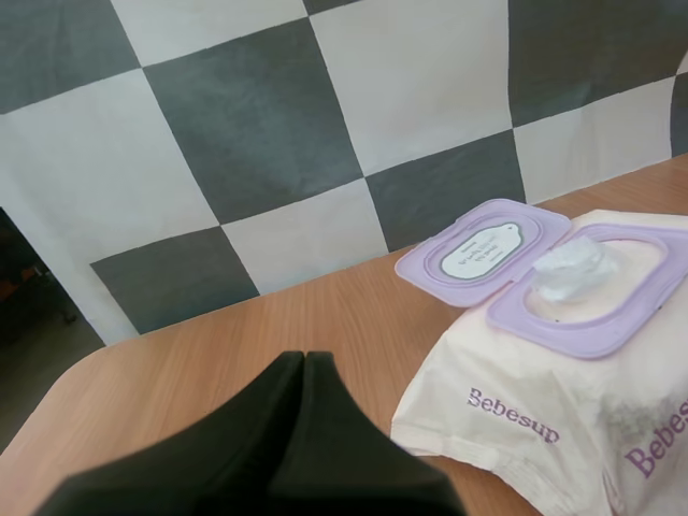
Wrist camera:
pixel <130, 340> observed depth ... 48.3 centimetres
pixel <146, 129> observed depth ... 37.8 centimetres
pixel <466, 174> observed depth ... 41.9 centimetres
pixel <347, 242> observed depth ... 44.3 centimetres
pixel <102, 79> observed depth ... 35.6 centimetres
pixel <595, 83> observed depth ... 38.1 centimetres
